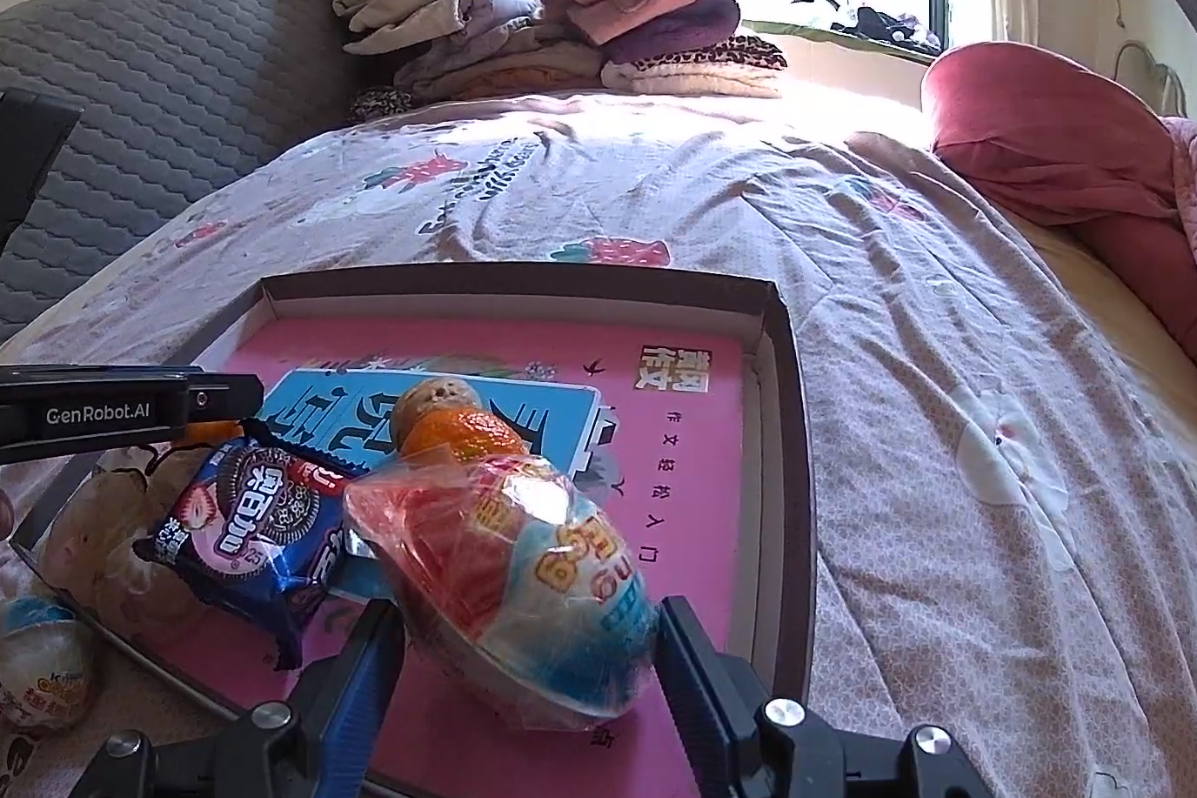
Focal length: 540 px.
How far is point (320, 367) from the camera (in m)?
0.262
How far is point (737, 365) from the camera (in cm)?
21.2
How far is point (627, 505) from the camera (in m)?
0.171
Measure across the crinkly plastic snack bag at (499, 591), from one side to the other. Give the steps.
True span ~ 5.1 cm
Edge pixels: (411, 639), (615, 529)
Span in pixels = sqrt((615 - 411)**2 + (639 - 529)**2) = 232 px
